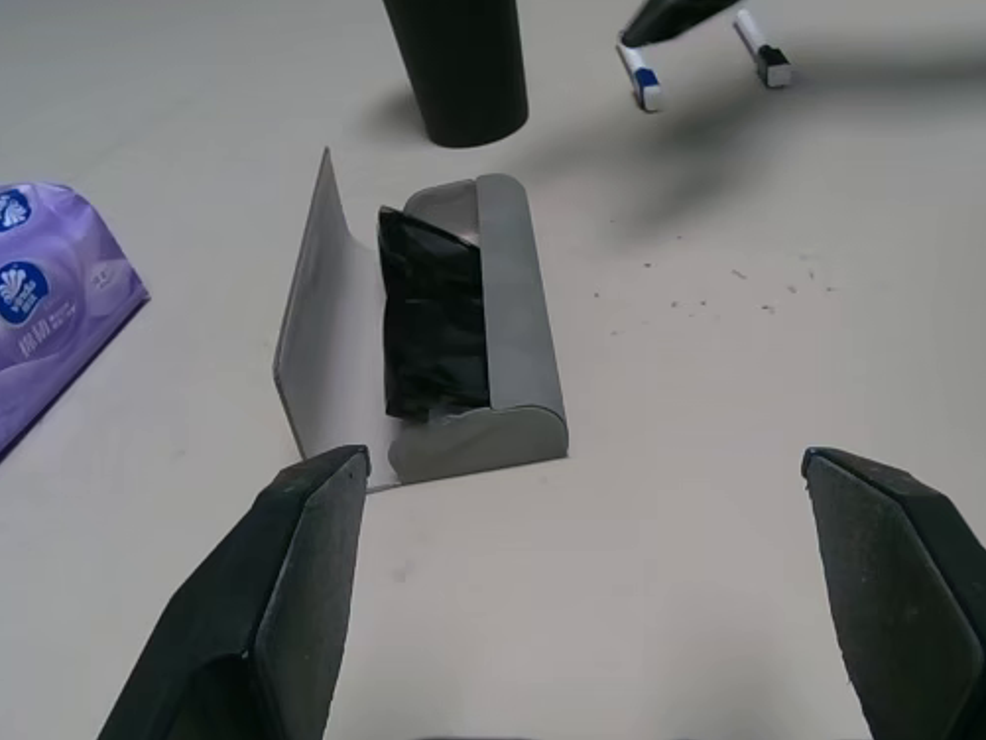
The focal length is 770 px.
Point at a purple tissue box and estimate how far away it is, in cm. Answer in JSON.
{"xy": [16, 278], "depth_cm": 29.4}
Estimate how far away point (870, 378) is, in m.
0.246
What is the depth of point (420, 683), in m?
0.199
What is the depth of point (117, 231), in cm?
42.1
